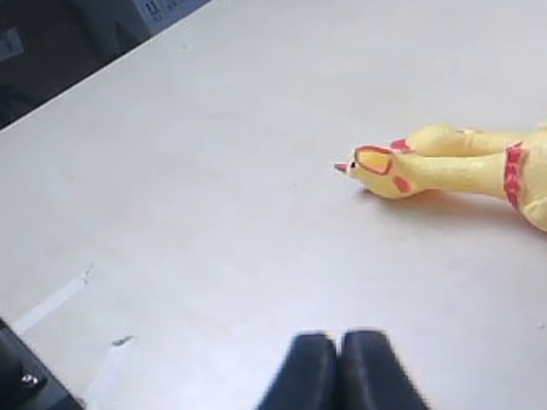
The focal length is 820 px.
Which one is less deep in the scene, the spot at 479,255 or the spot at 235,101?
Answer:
The spot at 479,255.
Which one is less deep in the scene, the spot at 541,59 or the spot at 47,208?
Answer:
The spot at 541,59.
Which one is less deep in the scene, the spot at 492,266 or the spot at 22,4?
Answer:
The spot at 492,266.
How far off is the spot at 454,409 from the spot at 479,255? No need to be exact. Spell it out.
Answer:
Five inches.
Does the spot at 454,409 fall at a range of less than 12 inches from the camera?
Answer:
No.
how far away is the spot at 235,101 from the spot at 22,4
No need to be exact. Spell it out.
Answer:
Fifty-eight inches.
